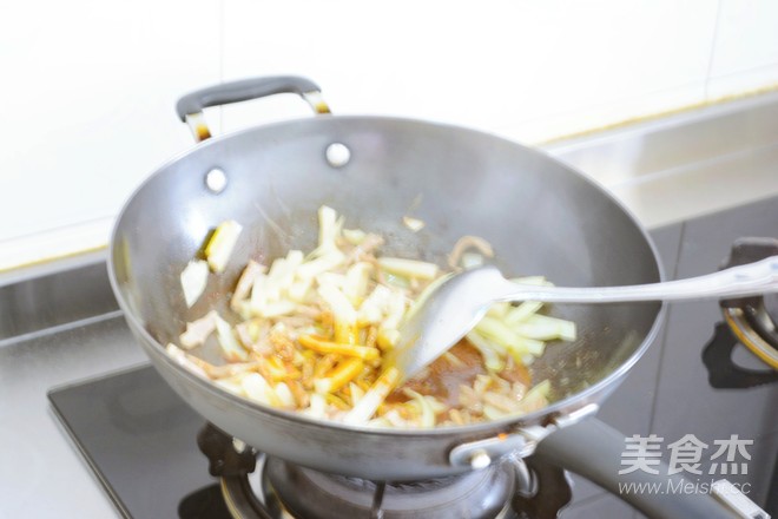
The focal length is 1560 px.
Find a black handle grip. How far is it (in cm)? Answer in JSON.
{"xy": [242, 92], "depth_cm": 98.9}
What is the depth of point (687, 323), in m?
1.106
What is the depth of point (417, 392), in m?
0.965
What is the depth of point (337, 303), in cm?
100.5
